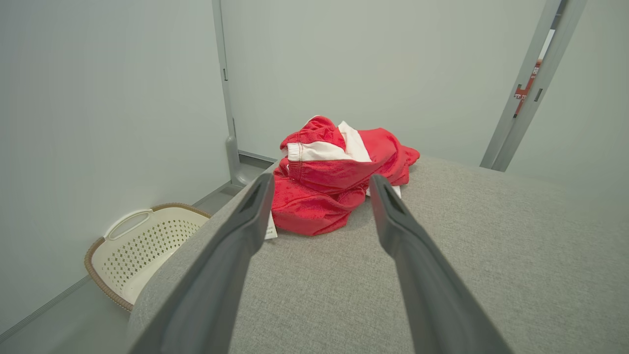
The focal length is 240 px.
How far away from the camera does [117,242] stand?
0.523 meters

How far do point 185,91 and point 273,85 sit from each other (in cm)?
34.3

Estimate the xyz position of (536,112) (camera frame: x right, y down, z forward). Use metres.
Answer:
(0.606, -0.157, 0.632)

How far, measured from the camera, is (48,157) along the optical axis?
15.11 inches

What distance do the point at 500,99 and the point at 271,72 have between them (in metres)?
0.716

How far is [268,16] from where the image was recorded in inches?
30.53

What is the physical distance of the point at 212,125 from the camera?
2.377 ft

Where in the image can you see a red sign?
(523, 93)

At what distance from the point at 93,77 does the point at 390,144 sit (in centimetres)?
53.5

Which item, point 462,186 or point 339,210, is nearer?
point 339,210

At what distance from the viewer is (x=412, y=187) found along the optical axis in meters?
0.381

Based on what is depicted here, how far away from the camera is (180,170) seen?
655 mm

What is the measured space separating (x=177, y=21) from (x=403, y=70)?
60.4cm

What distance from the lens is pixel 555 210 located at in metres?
0.349

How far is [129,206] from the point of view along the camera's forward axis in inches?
21.45

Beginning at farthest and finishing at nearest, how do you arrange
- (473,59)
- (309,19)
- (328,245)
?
(309,19), (473,59), (328,245)

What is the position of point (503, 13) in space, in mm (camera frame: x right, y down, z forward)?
(468, -389, 569)

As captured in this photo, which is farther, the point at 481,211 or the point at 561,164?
the point at 561,164
